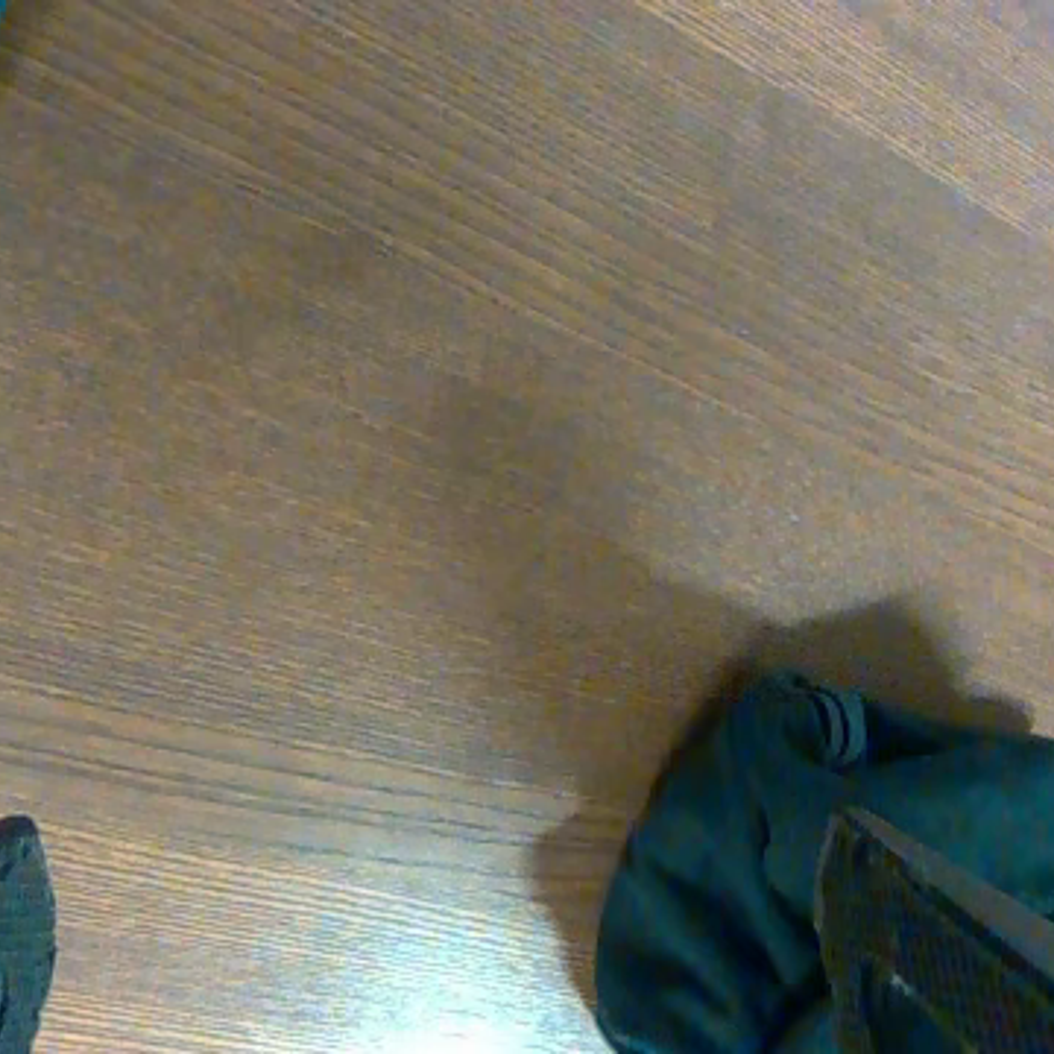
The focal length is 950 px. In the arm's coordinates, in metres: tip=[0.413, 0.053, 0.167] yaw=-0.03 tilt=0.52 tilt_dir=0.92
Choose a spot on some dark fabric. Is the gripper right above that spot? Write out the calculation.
Dark fabric: at (709, 970)
Spot straight below the gripper: (235, 622)
Error right in the image ≈ 0.130 m
Error up in the image ≈ -0.099 m
Image right, in the arm's axes = (cos(yaw), sin(yaw)) = (cos(-0.03), sin(-0.03)) = (1.000, -0.030)
Image up, in the arm's axes = (-sin(yaw), cos(yaw)) = (0.030, 1.000)
Move = error right · image right + error up · image up = 0.130 · (1.000, -0.030) + (-0.099) · (0.030, 1.000) = (0.127, -0.103) m
Goal = tip + move = (0.413, 0.053) + (0.127, -0.103) = (0.540, -0.050) m
Distance to move = √(0.127² + (-0.103)²) = 0.164 m
Lined up (within 0.02 m)? 0.164 ≥ 0.02, so no
